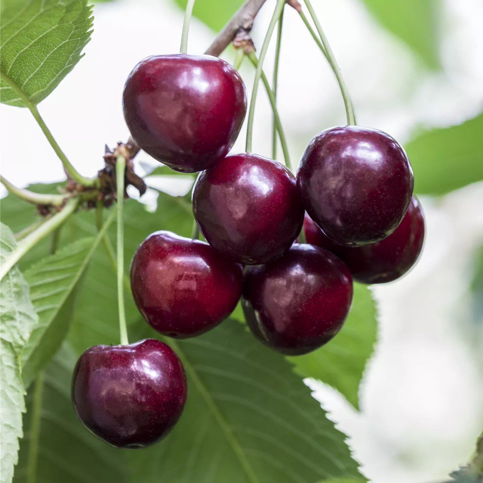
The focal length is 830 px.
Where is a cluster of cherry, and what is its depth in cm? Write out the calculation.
Location: (244, 239)
Opposite edges: (96, 433), (342, 126)
Size in pixels = √((342 − 96)² + (433 − 126)²) = 393 px
True size ≈ 8.1 cm
Distance from the camera = focal length × true size ÷ size in pixels = 830 × 8.1 ÷ 393 = 17.1 cm
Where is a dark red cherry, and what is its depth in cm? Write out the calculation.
Location: (184, 109)
Opposite edges: (124, 86), (238, 130)
Size in pixels = √((238 − 124)² + (130 − 86)²) = 122 px
True size ≈ 2.4 cm
Distance from the camera = focal length × true size ÷ size in pixels = 830 × 2.4 ÷ 122 = 16.3 cm
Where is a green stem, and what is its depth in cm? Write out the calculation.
Location: (120, 246)
Opposite edges: (118, 156), (123, 344)
Size in pixels = √((123 − 118)² + (344 − 156)²) = 188 px
True size ≈ 4.3 cm
Distance from the camera = focal length × true size ÷ size in pixels = 830 × 4.3 ÷ 188 = 19.0 cm
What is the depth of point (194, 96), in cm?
16.1
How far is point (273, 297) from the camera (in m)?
0.180
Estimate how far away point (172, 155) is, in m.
0.165
